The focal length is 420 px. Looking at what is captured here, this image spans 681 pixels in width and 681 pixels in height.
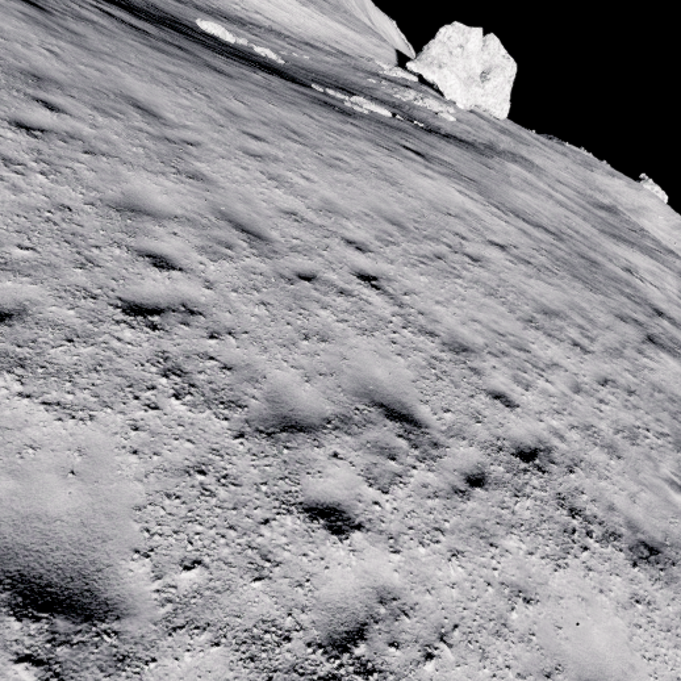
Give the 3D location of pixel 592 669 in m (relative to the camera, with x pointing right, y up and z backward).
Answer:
(2.77, -3.62, -4.49)

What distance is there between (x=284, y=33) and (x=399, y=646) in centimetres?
4093

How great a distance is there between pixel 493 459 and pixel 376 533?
251 cm

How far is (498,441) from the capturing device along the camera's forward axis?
6.43 meters

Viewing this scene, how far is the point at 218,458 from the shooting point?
4.21 m

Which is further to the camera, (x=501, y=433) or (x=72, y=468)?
(x=501, y=433)

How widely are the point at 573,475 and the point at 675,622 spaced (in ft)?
6.97

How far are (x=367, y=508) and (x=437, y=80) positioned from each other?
4215 centimetres

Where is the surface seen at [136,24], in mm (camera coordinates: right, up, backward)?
(-6668, 10274, -14128)

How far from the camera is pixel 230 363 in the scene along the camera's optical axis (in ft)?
16.9

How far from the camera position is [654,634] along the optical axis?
5.21 m

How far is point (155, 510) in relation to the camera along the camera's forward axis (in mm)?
3605

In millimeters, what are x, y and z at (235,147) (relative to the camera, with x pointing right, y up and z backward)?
(-2305, 4223, -9448)

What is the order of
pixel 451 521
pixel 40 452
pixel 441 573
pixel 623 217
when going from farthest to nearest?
1. pixel 623 217
2. pixel 451 521
3. pixel 441 573
4. pixel 40 452

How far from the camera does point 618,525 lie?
6.33 metres

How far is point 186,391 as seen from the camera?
458 centimetres

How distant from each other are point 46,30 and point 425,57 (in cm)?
3687

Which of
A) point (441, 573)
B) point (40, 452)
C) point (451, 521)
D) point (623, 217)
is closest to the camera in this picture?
point (40, 452)

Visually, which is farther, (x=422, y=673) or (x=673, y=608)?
(x=673, y=608)

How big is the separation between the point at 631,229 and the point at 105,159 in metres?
35.5

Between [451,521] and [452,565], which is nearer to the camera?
[452,565]

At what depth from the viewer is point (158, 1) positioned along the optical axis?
2383 centimetres

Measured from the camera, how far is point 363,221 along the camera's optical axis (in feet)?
31.5
